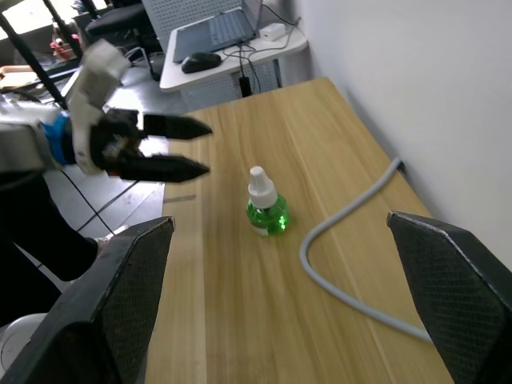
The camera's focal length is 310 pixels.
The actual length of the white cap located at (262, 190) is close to 0.044 metres.
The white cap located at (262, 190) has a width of 0.027 metres.
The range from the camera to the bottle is 0.328 metres.
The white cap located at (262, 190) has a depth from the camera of 0.318 metres.
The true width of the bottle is 0.040 metres.
